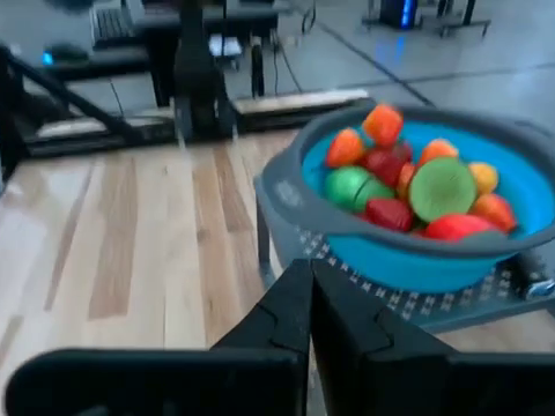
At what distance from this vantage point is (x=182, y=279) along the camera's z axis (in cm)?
47.8

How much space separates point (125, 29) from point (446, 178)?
1.134m

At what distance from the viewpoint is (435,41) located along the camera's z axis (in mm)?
4447

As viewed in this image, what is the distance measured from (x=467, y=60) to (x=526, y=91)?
87.5cm

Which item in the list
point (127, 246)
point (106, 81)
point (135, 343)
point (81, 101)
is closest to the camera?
point (135, 343)

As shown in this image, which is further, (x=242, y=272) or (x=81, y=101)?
(x=81, y=101)

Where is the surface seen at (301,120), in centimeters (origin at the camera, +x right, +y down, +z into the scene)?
(5.0, -18.6, 80.1)

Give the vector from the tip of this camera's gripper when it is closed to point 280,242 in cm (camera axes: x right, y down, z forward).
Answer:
(-0.7, 1.1, 22.4)

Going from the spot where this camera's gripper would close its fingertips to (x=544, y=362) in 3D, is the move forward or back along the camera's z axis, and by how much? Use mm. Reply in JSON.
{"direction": "back", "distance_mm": 74}

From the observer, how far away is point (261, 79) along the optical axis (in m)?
1.674

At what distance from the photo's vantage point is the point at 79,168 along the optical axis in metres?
0.694

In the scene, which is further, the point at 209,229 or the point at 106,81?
the point at 106,81

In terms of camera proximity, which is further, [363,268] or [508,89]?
[508,89]

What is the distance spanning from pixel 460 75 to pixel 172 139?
3571 mm

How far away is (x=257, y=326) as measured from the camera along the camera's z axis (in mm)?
65

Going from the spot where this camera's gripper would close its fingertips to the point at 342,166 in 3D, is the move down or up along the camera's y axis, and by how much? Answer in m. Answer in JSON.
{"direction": "up", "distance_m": 0.053}

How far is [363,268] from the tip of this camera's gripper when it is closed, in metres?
0.177

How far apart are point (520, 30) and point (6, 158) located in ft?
19.248

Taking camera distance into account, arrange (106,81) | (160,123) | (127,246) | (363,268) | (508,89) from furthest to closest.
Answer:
(508,89) > (106,81) > (160,123) > (127,246) > (363,268)

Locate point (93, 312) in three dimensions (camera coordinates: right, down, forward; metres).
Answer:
(-0.217, 0.123, 0.438)

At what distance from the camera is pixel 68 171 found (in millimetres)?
684

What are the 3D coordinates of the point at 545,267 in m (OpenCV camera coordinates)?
(0.216, 0.048, 0.302)

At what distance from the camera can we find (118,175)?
0.671m

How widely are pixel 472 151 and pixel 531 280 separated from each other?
11.8 cm

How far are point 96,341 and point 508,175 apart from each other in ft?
1.434

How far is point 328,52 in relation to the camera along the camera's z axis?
4.090m

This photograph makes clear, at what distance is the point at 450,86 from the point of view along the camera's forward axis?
3333 millimetres
